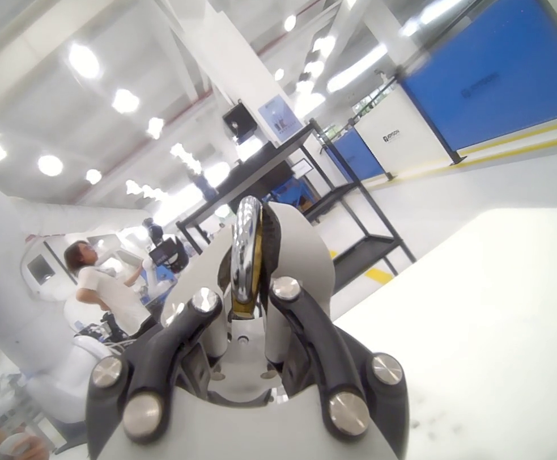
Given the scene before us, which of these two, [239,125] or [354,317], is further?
[239,125]

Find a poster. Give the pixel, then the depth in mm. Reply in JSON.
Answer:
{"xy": [281, 114], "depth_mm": 2812}

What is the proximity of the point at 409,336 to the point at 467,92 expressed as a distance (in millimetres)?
2711

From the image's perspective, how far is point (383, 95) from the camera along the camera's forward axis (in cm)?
329.2

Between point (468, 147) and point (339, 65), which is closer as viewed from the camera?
point (468, 147)

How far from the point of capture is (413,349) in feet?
1.38

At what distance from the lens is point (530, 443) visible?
0.23 meters

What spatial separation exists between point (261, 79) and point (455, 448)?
302.1cm

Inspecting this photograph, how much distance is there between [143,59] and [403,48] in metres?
3.80

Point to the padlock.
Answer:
(242, 261)

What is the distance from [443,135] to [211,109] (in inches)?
150.69

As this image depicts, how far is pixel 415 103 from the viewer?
2.87 metres

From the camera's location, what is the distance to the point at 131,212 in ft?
18.35

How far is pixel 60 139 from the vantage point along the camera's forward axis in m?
3.29

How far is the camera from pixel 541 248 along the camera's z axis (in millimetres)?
431

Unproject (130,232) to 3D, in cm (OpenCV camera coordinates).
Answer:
(-312.0, 6.3, 545.3)

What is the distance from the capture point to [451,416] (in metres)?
0.30

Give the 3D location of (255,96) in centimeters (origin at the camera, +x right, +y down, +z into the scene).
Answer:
(-23.2, -134.8, 273.4)
